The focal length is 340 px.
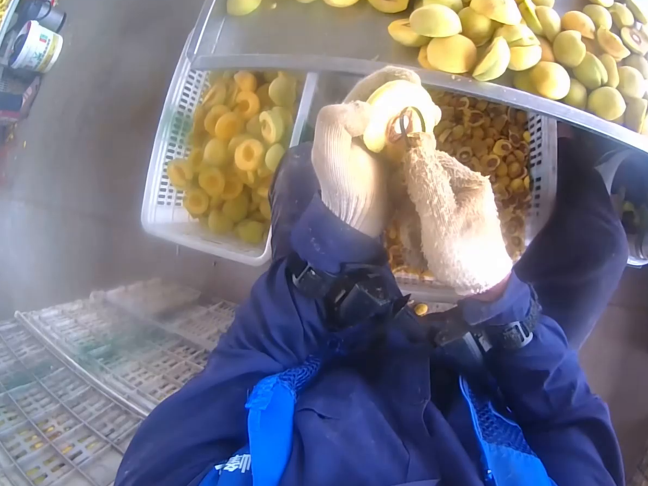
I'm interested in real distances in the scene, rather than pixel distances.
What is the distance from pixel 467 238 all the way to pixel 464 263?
0.021m

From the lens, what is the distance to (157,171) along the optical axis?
2.344 feet

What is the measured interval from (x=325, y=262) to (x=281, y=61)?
0.324m

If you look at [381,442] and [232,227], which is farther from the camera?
[232,227]

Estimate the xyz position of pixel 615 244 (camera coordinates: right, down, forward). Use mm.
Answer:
(420, 5, 352)

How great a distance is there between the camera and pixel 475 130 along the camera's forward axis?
2.074 feet

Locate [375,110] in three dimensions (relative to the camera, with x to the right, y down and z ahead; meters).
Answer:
(0.039, -0.104, 0.247)

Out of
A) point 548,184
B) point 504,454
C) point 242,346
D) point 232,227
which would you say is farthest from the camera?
point 232,227

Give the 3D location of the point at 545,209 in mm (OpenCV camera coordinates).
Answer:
(405, -60, 518)

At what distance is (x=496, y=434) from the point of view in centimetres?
23.1

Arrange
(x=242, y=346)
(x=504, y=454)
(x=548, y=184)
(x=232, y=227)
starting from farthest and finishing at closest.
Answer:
(x=232, y=227)
(x=548, y=184)
(x=242, y=346)
(x=504, y=454)

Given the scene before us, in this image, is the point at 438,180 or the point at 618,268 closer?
the point at 438,180

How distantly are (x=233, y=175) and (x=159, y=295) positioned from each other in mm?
438

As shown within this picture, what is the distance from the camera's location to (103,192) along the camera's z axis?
1.167 meters

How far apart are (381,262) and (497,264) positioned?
0.370 feet

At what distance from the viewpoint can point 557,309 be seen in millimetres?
389

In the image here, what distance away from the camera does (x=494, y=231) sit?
25.6cm

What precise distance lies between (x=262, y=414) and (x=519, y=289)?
234 millimetres

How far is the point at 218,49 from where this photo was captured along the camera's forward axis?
50.9 cm

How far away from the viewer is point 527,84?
0.376 m

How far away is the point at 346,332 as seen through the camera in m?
0.459

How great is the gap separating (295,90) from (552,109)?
521 millimetres

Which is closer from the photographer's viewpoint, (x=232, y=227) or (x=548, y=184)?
(x=548, y=184)
